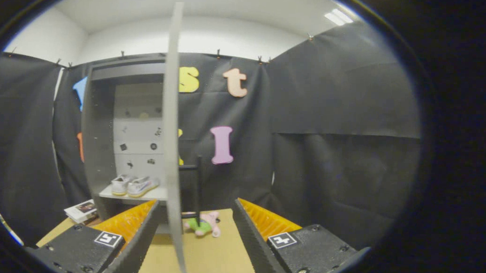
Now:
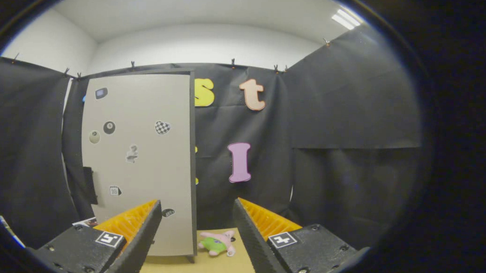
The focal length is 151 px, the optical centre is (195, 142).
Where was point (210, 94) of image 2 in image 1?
[195, 81]
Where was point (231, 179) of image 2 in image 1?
[214, 160]
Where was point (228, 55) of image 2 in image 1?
[214, 46]
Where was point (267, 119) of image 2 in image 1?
[249, 105]
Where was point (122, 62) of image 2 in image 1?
[112, 52]
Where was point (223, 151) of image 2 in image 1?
[206, 133]
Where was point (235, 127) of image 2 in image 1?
[218, 112]
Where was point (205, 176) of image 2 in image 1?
[189, 157]
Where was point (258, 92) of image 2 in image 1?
[241, 81]
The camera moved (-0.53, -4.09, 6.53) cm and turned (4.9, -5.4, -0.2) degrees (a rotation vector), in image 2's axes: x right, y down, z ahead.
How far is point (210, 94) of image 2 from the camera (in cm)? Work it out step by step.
Match in image 1: (195, 81)
Lens distortion: too large to triangulate
Depth by eye ≈ 96.7 cm
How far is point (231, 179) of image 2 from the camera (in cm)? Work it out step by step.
Match in image 1: (214, 160)
Lens distortion: too large to triangulate
Depth by eye ≈ 95.7 cm
